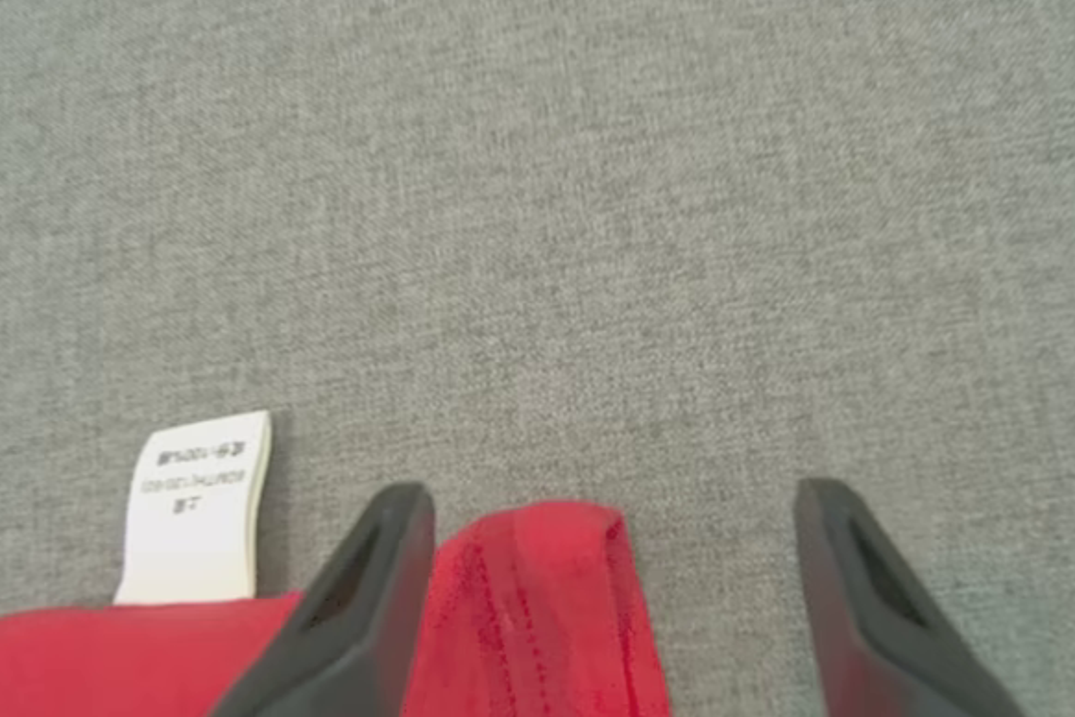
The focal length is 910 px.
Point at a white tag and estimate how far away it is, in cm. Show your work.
Pixel: (194, 498)
Endpoints: (184, 601), (203, 421)
Size in the image = sqrt((203 - 184)**2 + (601 - 421)**2) = 181 px
Real size ~ 3.0 cm
Distance from the camera = focal length * real size / size in the image = 910 * 3.0 / 181 = 15.1 cm
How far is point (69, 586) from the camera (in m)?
0.158
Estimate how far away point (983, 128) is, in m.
0.150
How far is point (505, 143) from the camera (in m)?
0.162
